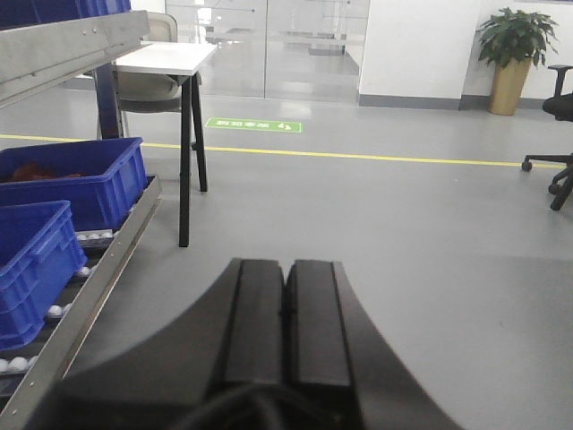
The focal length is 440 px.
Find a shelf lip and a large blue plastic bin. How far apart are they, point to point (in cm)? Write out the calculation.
Shelf lip: pixel (42, 55), depth: about 73.1 cm
Large blue plastic bin: pixel (42, 254), depth: about 91.3 cm
Gap across the image: about 36.3 cm
Depth gap = 91.3 - 73.1 = 18.2 cm
Total distance = sqrt(gap across the image^2 + depth gap^2) = sqrt(36.3^2 + 18.2^2) = 40.6 cm
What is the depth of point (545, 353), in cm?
140.7
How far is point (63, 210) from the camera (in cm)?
98.6
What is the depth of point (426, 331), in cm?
147.9
